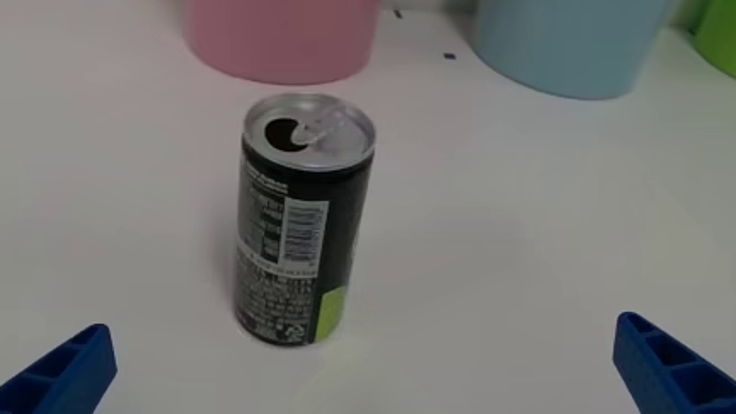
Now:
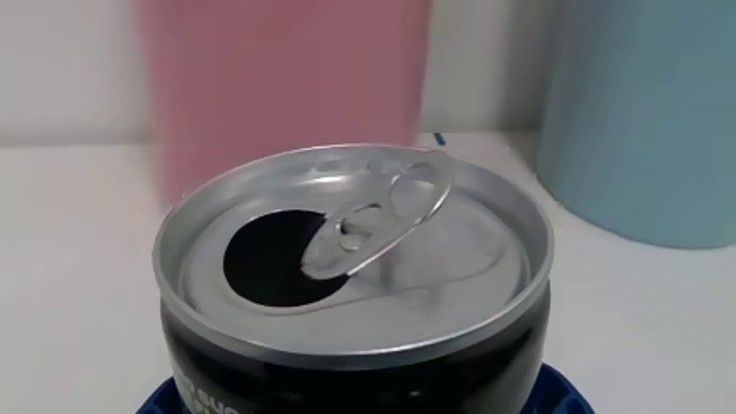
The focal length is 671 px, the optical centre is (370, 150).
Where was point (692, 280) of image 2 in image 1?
[571, 115]
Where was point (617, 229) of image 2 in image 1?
[524, 81]
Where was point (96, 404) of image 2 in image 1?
[151, 147]
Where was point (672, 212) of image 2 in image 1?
[563, 68]
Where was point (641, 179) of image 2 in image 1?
[543, 42]
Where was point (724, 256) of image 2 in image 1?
[598, 104]
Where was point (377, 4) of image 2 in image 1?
out of view
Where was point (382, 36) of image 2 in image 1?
out of view
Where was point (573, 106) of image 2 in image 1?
out of view
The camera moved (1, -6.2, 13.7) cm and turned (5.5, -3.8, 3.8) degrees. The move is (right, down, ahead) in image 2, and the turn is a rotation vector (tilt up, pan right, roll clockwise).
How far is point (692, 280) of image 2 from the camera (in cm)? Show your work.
In image 1: (571, 115)
Lens distortion: small
Without the rotation = (571, 115) rotated by (-5.5, 3.8, -3.8) degrees = (620, 164)
Shift in y = 164 - 280 = -116 px
Pixels from centre = 164 - 150 = 14 px
Depth = (focal length * move down - pixels from centre * move ahead) / shift = (671 * (-6.2) - 14 * 13.7) / (-116) = (-4160.2 - 191.8) / (-116) = -4352 / (-116) = 37.5 cm
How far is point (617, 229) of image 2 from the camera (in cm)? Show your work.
In image 1: (524, 81)
Lens distortion: small
Without the rotation = (524, 81) rotated by (-5.5, 3.8, -3.8) degrees = (568, 133)
Shift in y = 133 - 229 = -96 px
Pixels from centre = 133 - 150 = -17 px
Depth = (focal length * move down - pixels from centre * move ahead) / shift = (671 * (-6.2) - (-17) * 13.7) / (-96) = (-4160.2 - (-232.9)) / (-96) = -3927.3 / (-96) = 40.9 cm
